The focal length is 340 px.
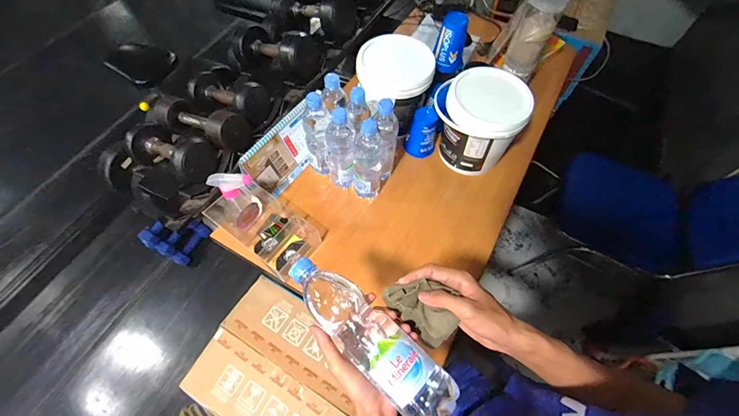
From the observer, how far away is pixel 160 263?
192.4 cm

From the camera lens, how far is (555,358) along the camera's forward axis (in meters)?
0.368

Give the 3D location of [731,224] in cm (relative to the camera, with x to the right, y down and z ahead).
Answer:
(134.9, 6.0, 126.3)

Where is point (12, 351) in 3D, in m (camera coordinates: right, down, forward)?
(-1.745, 0.702, 1.658)

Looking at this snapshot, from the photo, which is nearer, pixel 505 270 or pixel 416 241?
pixel 416 241

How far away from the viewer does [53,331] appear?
163.3 centimetres

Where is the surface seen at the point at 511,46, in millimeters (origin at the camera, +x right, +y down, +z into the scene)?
(416, -473, 991)

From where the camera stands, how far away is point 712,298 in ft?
3.775

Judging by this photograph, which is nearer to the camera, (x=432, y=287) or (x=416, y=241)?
(x=432, y=287)

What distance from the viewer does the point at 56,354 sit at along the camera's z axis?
149.2cm

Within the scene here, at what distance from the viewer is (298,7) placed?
1.152m

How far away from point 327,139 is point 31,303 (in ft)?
6.717

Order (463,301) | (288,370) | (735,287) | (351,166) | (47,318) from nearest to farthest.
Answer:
1. (463,301)
2. (288,370)
3. (351,166)
4. (735,287)
5. (47,318)

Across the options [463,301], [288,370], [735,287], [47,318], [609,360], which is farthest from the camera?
[47,318]

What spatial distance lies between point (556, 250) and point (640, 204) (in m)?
0.385

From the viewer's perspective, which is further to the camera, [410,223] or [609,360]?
[609,360]

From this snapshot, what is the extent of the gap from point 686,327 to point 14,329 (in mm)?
2988

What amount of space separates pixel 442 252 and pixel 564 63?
966 mm

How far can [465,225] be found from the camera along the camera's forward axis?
0.840 metres

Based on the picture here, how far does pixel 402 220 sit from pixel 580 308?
1231mm

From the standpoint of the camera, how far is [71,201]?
2014 millimetres

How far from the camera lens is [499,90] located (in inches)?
32.98

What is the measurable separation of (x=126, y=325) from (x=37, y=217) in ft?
3.140
